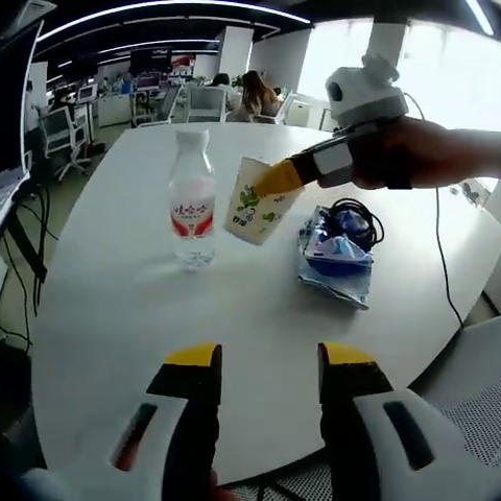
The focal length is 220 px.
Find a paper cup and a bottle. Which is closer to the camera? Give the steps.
Paper cup: pixel (254, 216), depth ≈ 21.9 cm
Bottle: pixel (193, 176), depth ≈ 19.3 cm
Comparison: 19.3 < 21.9
Answer: bottle
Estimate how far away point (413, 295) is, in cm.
30.6
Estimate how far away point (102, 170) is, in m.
0.444
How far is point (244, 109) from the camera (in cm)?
226.4
